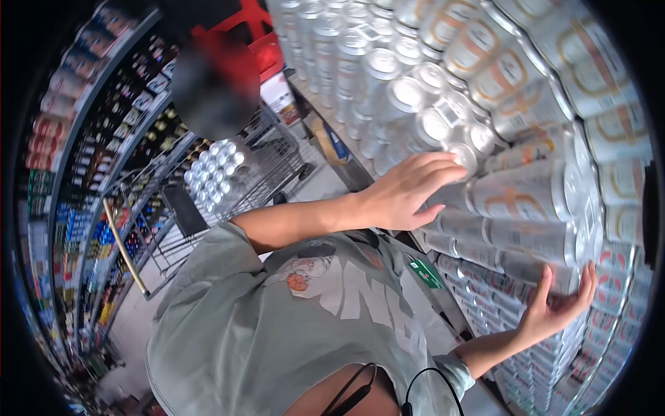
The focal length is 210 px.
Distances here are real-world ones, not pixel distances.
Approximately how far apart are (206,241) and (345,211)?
0.205m

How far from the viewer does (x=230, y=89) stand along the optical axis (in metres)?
0.923

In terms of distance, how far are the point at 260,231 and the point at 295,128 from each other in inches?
47.53

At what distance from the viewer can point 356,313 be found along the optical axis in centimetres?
23.0

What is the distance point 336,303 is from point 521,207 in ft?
0.789

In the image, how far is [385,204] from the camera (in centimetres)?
27.5

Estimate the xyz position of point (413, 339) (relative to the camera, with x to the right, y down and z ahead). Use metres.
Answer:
(0.111, 0.174, 0.247)

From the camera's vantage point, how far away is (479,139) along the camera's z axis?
27.1 cm

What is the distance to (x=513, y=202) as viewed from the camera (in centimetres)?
17.9

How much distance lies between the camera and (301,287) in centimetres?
22.9

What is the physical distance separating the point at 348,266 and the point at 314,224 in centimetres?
8.5

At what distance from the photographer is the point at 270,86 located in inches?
40.39

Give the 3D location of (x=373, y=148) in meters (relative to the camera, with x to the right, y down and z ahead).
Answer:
(0.098, -0.169, 0.510)

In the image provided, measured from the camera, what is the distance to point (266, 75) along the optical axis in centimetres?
104.6

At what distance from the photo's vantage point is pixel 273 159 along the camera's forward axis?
1057 millimetres

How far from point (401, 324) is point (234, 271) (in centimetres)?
22.8

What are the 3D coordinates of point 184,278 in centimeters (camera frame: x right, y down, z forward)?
(-17.2, 7.2, 19.1)

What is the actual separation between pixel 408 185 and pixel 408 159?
0.150ft
